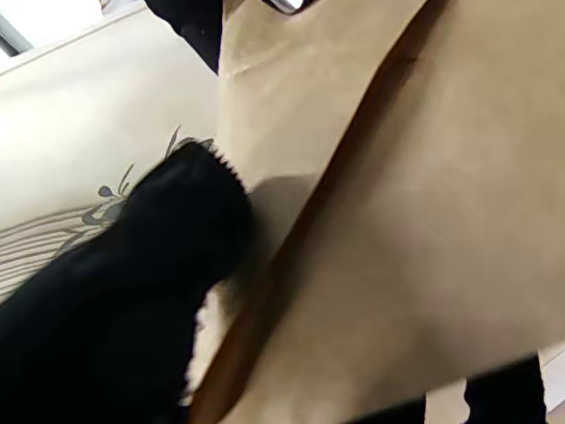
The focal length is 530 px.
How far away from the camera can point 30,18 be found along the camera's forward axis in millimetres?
3627

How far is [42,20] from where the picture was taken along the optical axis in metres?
3.635

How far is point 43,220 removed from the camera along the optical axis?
2.989 feet

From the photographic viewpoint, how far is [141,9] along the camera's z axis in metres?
1.186

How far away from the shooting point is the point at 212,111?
3.139 ft

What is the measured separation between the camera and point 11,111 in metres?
1.147

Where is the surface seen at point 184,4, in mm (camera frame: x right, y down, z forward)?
(-35, -79, 215)

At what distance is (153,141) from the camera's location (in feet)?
3.181

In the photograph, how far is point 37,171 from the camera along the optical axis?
1.027m

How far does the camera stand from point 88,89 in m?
1.104
